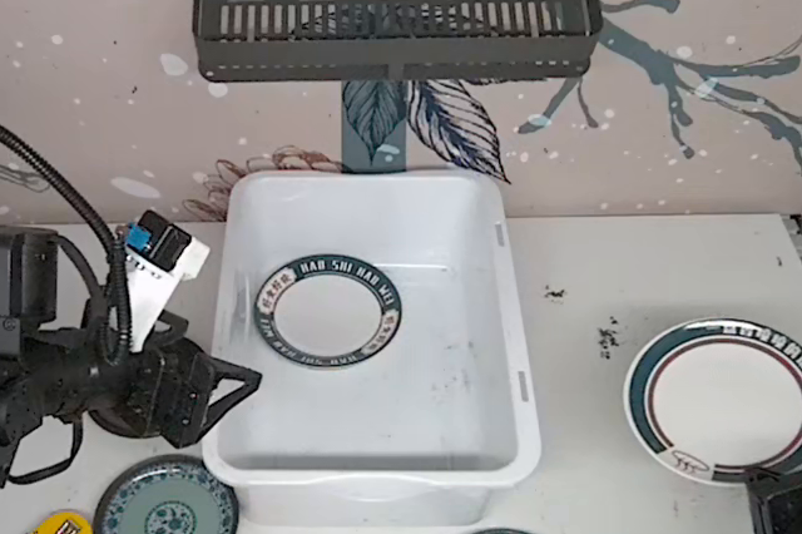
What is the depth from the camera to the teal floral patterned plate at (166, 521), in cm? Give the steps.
True size ≈ 15.0 cm
Opposite edges: (95, 521), (238, 521)
Apparent size = 238 - 95 = 143 px
Focal length ≈ 910 px
Distance from the camera = focal length × true size / apparent size = 910 × 15.0 / 143 = 95.5 cm
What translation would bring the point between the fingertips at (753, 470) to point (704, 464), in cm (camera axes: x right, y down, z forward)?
-3.6, -0.2, 2.0
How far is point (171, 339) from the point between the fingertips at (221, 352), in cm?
5.0
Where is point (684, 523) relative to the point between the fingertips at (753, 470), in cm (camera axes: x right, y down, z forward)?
-1.0, 7.9, 13.6
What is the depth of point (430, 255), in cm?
119.5
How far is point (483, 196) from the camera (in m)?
1.081
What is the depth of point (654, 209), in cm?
126.1
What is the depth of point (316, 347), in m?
1.085
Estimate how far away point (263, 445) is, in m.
1.017
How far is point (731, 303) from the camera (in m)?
1.153
